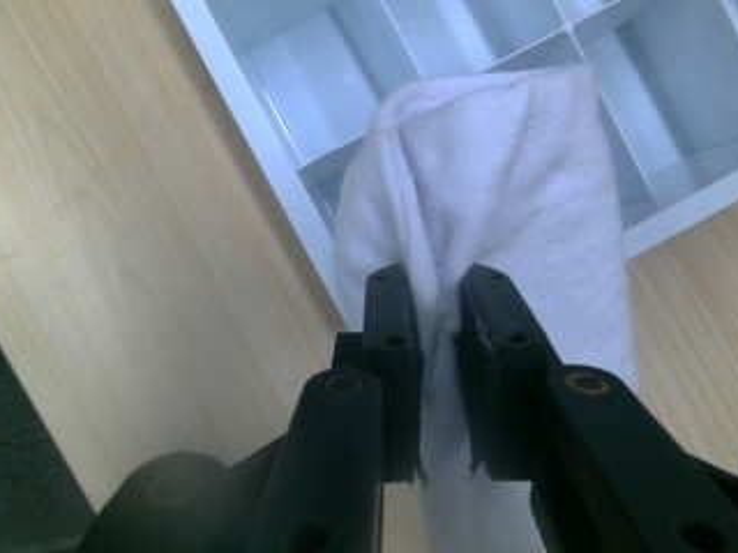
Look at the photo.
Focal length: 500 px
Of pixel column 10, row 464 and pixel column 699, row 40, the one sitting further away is pixel column 10, row 464.
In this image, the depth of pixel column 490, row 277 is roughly 9.7 centimetres.
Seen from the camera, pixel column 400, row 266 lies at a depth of 11.1 centimetres.
